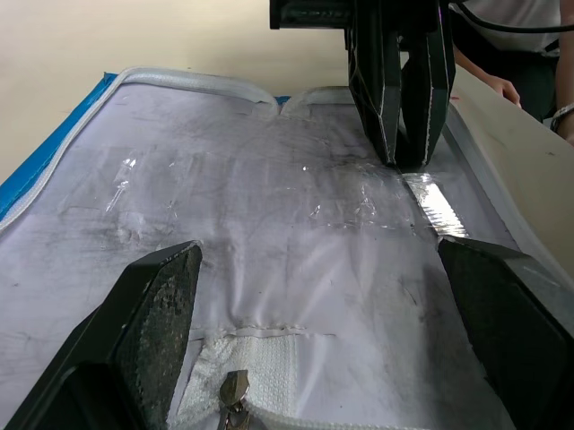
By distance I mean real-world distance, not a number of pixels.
How far is the point at (346, 233) away from the point at (433, 257)? Tell me briefly.

It's about 0.027 metres.

camera to the point at (484, 180) longer than camera to the point at (181, 349)?

yes

camera to the point at (506, 213) distance pls
Tell me briefly.

Maybe 0.121 metres.

I need to know: is the point at (346, 233) over 0.05 metres from the camera?

yes

